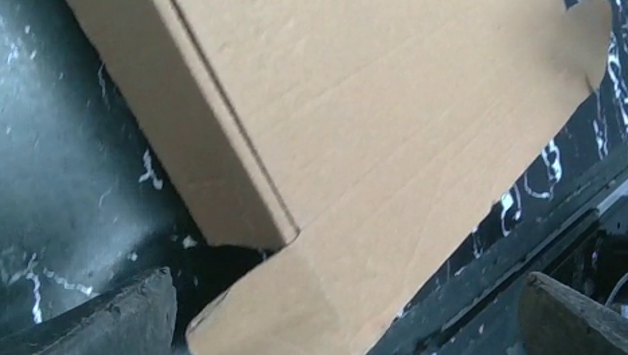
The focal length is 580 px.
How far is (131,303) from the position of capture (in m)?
0.122

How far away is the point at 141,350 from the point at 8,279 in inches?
4.37

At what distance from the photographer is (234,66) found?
0.205 metres

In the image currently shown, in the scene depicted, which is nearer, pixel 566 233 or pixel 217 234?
pixel 217 234

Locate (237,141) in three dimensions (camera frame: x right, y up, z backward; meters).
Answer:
(-0.026, 0.012, -0.203)

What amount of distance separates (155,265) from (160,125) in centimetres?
6.0

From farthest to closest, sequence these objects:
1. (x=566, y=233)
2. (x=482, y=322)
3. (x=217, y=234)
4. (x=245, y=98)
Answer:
1. (x=566, y=233)
2. (x=482, y=322)
3. (x=217, y=234)
4. (x=245, y=98)

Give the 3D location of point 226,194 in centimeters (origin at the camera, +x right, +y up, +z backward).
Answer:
(-3.3, -0.7, -22.4)

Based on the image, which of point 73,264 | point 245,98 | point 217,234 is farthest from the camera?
point 217,234

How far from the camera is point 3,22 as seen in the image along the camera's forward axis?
218 mm

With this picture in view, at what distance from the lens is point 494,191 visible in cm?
29.9

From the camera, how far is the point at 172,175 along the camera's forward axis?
0.248 meters

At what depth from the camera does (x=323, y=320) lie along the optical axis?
221 mm

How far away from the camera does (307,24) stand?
227 mm

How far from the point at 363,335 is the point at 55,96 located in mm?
151

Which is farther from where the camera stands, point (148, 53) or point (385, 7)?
point (385, 7)

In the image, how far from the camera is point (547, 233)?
0.458m

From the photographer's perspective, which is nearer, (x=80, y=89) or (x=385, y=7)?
(x=80, y=89)

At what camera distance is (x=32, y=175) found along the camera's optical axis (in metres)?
0.220

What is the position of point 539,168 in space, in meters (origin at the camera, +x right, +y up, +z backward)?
(0.179, 0.007, -0.450)

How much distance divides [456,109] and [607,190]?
33.0cm

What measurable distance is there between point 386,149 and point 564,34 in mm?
182

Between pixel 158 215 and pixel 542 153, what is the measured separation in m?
0.324
